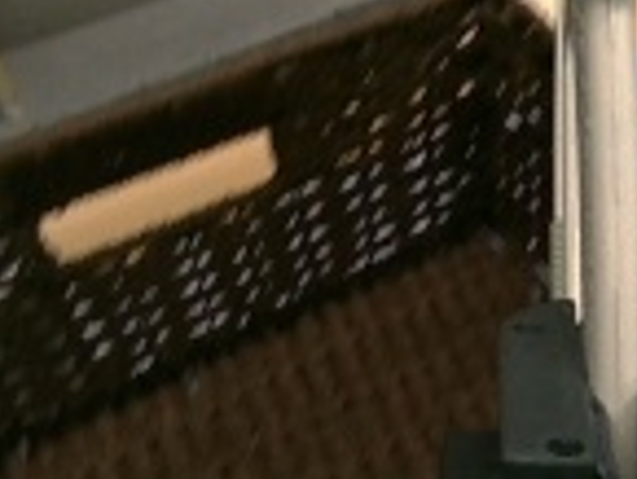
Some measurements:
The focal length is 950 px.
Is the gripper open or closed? It's not possible to tell, as only part of the gripper is in view.
Depth-wise, which is further back, the surface at 318,296 or the surface at 546,32? the surface at 318,296
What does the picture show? A blurry close-up of the inside of a dark brown woven basket with an oblong handle opening, and a dark grey gripper part at the lower right.
Tell me the distance from the viewpoint to the surface at 147,76. Roughly is fine. Write numbers in words. one hundred fifty-four centimetres
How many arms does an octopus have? Eight arms
What's the distance to the surface at 349,327 from the camera position? Roughly is fine. Write numbers in words. thirty-eight centimetres
Tell me how far into the scene the basket at 120,459 sits, measured from the camera. Roughly is fine. Write numbers in words. thirty-five centimetres
